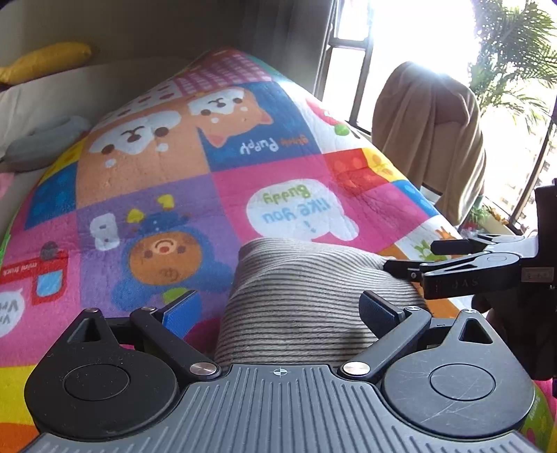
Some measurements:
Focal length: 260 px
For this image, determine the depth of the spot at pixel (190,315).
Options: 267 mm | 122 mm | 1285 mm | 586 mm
122 mm
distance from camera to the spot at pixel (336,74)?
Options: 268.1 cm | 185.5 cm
268.1 cm
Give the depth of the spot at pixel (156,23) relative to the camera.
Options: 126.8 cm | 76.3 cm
76.3 cm
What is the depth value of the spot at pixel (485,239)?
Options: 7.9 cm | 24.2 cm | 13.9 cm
24.2 cm
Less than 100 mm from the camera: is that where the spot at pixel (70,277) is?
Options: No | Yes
No
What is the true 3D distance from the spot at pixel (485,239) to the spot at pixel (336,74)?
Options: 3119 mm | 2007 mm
3119 mm
